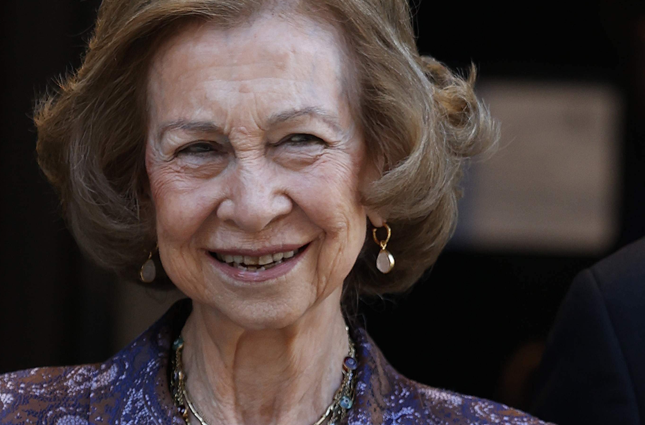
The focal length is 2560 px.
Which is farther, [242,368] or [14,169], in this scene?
[14,169]

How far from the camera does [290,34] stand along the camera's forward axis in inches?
159

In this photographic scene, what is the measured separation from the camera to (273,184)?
13.2ft

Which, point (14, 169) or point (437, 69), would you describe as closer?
point (437, 69)

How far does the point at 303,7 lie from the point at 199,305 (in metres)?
0.68

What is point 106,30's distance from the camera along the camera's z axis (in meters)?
4.31

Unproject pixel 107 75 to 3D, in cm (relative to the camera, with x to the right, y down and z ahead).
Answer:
(-36, -23, 430)

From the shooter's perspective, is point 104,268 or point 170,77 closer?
point 170,77

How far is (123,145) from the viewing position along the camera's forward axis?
14.6ft

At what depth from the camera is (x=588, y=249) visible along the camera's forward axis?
8095 mm

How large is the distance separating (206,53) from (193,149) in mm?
166

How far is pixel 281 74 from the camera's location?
3.99 metres

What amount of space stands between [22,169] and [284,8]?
11.8 ft

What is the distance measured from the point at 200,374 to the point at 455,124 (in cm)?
64

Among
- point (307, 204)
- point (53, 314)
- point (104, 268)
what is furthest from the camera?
point (53, 314)

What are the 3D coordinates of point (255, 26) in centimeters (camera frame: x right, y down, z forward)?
(-11, -29, 404)

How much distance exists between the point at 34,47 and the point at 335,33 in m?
3.51

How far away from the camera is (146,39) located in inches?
165

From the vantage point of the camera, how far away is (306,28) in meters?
4.08

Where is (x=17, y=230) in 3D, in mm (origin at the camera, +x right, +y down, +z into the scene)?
(-909, 53, 7617)

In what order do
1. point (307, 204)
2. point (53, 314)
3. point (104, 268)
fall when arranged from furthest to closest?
point (53, 314)
point (104, 268)
point (307, 204)

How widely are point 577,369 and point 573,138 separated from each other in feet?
10.9

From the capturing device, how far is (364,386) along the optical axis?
4.45 metres
